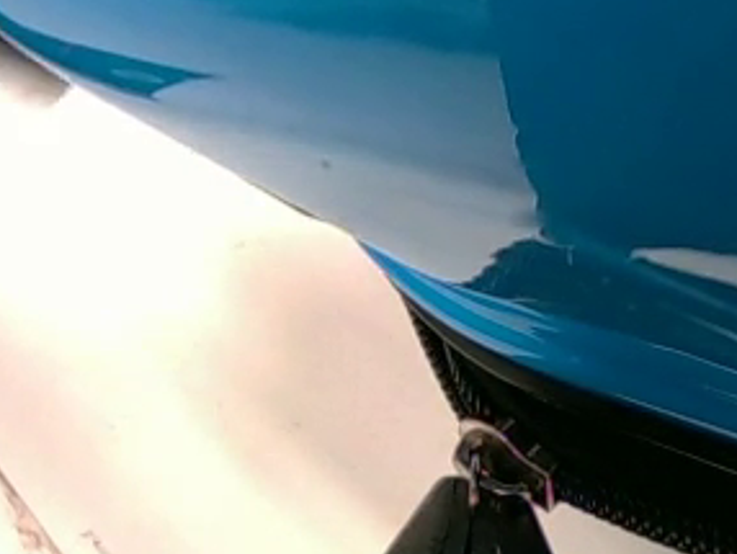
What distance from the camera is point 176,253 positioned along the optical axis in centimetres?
33.9

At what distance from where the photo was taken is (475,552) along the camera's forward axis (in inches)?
4.17

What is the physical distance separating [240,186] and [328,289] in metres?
0.052

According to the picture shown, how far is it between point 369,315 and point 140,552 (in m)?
0.102

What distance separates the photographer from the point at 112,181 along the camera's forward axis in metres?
0.366

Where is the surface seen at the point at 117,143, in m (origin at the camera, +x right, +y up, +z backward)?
(-0.085, 0.045, -0.370)

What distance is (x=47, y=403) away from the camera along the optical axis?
1.158 feet

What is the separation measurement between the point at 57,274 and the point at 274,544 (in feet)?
0.446

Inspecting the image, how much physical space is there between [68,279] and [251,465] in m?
0.107

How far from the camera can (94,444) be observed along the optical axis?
0.336 meters

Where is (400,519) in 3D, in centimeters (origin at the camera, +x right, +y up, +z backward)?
(0.9, -6.4, -26.7)

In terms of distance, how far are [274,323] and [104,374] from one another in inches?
2.69

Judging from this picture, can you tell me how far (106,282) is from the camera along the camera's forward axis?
0.353m

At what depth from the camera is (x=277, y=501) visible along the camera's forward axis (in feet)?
0.954

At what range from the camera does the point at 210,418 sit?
1.025 ft

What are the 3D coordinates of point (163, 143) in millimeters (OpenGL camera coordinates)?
(-67, 44, -357)

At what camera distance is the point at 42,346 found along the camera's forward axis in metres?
0.362
